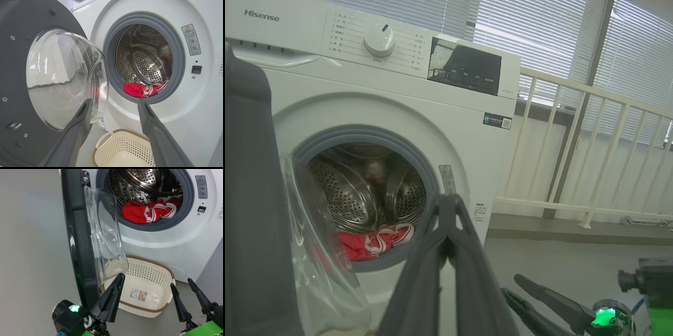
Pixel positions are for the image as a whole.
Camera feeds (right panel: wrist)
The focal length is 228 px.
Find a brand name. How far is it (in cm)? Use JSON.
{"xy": [261, 16], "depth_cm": 35.3}
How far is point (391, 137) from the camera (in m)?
0.470
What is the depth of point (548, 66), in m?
1.660
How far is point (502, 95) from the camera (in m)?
0.491
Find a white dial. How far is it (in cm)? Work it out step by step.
Position in the image: (379, 41)
Opposite edges: (374, 25), (386, 56)
Size in pixels = √((386 - 374)² + (56 - 25)²) = 33 px
True size ≈ 5.6 cm
Depth = focal length × true size / size in pixels = 228 × 5.6 / 33 = 38.7 cm
